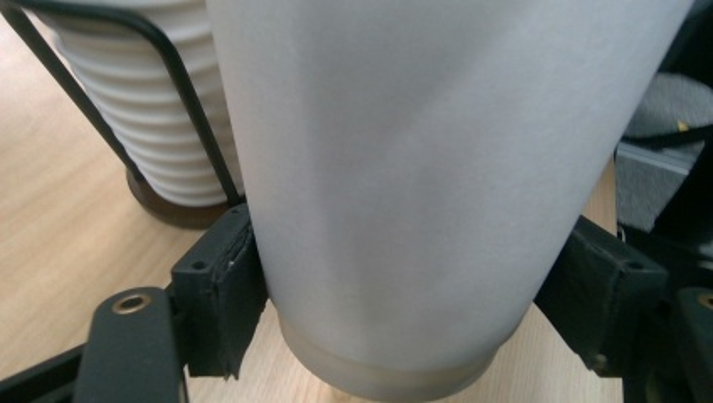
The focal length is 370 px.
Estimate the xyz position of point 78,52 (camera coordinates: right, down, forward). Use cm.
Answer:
(-11.0, -5.9, 14.2)

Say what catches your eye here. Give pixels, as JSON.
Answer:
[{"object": "black wire holder", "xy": [199, 115]}]

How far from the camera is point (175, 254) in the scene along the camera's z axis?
20.8 cm

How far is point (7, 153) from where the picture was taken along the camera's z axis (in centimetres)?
24.4

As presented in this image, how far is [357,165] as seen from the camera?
1.93 inches

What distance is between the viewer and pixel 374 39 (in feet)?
0.13

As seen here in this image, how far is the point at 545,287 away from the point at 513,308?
24 millimetres

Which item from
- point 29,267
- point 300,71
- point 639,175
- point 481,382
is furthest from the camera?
point 639,175

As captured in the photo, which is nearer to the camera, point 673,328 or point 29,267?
point 673,328

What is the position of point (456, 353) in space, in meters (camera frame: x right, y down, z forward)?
(0.020, 0.030, 0.073)

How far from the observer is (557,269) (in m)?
0.08

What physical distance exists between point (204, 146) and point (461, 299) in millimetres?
150

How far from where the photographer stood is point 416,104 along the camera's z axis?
0.141 ft

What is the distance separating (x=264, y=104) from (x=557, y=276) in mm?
75

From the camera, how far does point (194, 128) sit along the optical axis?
0.555 ft

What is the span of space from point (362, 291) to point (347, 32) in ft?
0.14

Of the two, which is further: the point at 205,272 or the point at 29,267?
the point at 29,267

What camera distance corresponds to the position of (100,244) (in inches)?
8.21
